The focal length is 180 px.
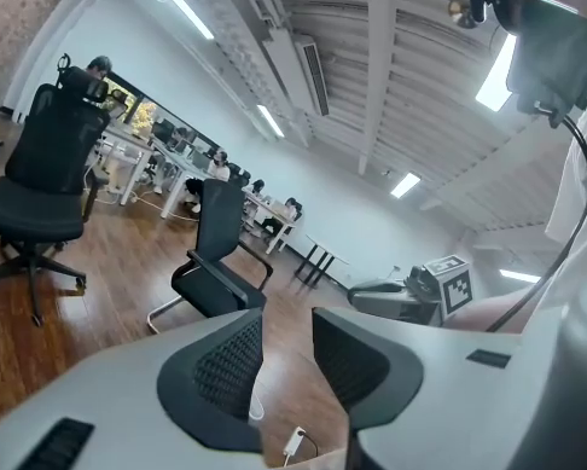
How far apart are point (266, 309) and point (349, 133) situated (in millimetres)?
3709

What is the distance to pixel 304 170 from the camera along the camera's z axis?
469.8 centimetres

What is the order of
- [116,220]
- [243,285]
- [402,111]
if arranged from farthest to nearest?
[402,111] → [116,220] → [243,285]

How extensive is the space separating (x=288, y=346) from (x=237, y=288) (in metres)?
1.165

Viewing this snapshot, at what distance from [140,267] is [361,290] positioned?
1.622 meters

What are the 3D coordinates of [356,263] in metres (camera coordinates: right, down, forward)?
(1.540, 0.721, 4.350)

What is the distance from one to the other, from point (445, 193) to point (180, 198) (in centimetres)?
519.9

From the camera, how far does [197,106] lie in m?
3.236

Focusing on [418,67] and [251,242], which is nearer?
[418,67]

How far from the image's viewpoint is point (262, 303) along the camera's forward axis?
46.21 inches

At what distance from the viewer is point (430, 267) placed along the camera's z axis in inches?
10.41

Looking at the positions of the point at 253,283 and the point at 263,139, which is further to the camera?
the point at 263,139

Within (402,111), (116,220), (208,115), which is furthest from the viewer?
(208,115)

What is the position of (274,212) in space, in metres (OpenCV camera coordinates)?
(-0.375, -0.457, 3.595)

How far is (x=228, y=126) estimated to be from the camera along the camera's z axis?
14.109 feet

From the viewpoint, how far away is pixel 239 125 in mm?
4556

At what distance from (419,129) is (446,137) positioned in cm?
40.4

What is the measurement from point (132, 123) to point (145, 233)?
9.200ft

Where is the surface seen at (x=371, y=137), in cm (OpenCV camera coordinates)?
(133.4, -161.6, 268.0)

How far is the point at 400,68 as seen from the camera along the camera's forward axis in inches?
53.26

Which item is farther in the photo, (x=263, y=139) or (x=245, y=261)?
(x=263, y=139)

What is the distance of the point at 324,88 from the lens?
2.156 meters

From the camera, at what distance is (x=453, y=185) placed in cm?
265.5
